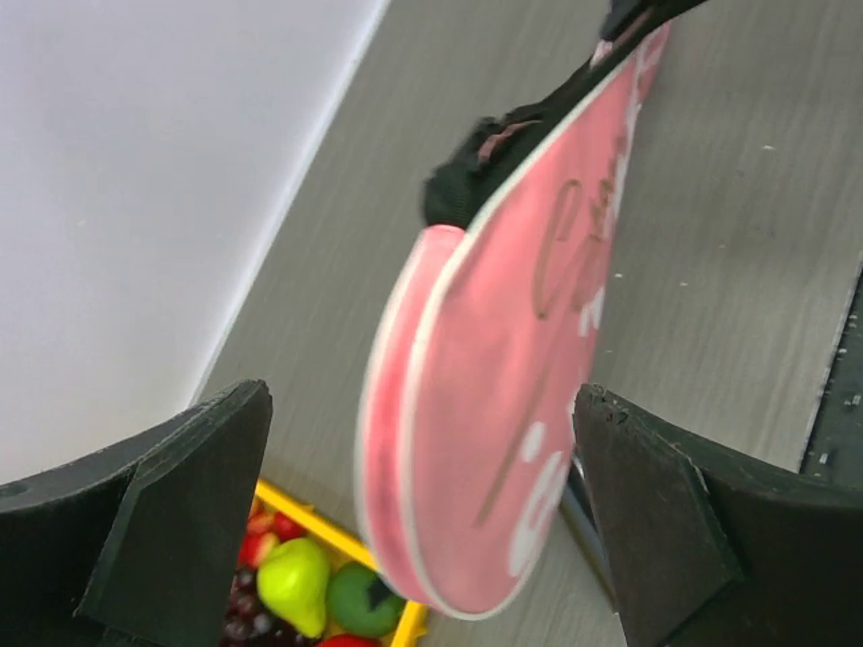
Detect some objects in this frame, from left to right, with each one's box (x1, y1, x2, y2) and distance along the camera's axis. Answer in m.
1. red fruit: [247, 532, 280, 569], 0.558 m
2. yellow basket: [255, 480, 427, 647], 0.511 m
3. green pear: [258, 538, 330, 638], 0.498 m
4. red fruit: [272, 512, 306, 542], 0.574 m
5. dark green fruit: [326, 562, 406, 639], 0.489 m

